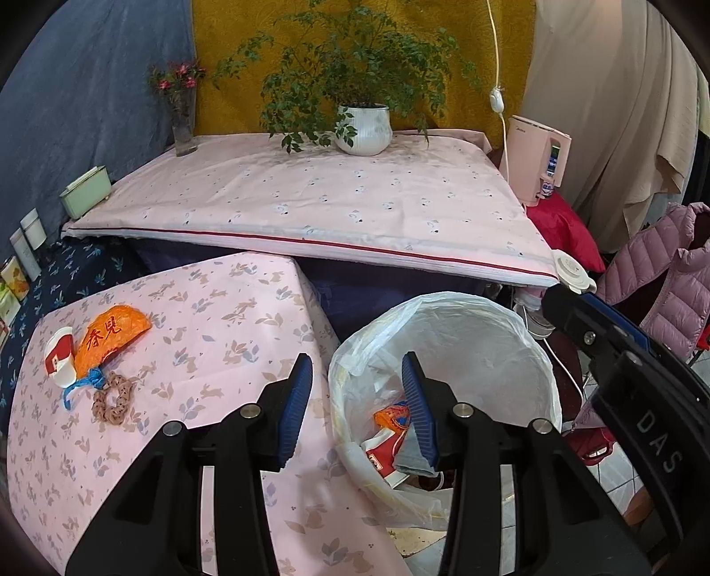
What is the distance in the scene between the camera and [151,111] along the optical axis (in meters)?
0.720

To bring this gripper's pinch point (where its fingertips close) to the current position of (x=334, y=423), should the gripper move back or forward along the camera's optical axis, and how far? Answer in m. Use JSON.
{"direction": "forward", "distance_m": 0.089}

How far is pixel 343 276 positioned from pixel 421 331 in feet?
1.054

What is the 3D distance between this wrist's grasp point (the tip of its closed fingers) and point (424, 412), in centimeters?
5.4

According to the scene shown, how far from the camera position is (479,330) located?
1.065 feet

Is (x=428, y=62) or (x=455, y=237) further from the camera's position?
(x=428, y=62)

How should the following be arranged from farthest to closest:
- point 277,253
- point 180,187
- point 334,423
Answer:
1. point 180,187
2. point 277,253
3. point 334,423

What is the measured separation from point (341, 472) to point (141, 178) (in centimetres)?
103.7

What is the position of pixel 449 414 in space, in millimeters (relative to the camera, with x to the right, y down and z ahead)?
(29, 40, 75)

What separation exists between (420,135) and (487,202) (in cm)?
47.6

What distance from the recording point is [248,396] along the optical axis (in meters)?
0.249

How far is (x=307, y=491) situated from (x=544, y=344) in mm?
684

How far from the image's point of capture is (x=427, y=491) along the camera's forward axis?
11.74 inches

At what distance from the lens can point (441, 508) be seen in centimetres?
16.2

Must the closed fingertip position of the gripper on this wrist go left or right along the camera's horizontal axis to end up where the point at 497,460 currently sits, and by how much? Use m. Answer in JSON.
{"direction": "right", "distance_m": 0.037}

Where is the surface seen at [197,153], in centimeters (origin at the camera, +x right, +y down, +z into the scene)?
(-60.4, -51.3, 82.2)

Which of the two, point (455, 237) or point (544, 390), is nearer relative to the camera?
point (544, 390)

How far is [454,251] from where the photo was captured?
1.215ft

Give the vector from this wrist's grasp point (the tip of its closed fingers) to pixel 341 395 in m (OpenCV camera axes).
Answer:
(-0.014, 0.065, 0.108)

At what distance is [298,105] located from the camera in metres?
0.539

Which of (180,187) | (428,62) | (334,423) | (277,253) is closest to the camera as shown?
(334,423)

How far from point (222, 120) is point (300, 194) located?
2.684 feet

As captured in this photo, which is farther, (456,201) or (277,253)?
(456,201)

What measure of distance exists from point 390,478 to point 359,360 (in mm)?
201

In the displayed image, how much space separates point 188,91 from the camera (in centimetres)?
70.2

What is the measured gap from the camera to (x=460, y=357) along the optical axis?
0.364 m

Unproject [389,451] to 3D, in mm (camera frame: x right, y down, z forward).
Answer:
(50, 241, 348)
